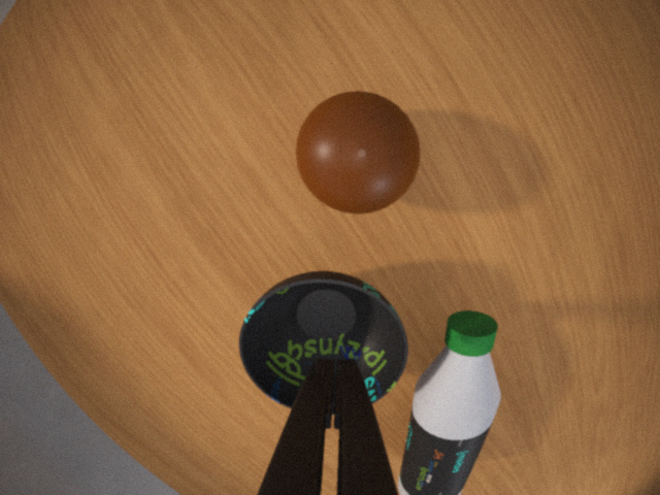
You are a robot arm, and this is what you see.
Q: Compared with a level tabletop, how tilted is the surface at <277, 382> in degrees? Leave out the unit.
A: 76
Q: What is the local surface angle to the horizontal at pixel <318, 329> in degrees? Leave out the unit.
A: 0
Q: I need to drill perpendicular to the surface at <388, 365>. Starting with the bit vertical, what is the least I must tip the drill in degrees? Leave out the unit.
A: 75
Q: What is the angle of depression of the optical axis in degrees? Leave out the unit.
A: 73
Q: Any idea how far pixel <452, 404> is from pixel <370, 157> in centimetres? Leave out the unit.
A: 14.1
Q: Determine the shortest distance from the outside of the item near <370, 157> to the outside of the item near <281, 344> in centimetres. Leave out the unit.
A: 2.9
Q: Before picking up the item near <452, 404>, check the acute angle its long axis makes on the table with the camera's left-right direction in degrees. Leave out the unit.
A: 88
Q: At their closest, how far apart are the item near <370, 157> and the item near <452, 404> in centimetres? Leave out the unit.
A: 7.6
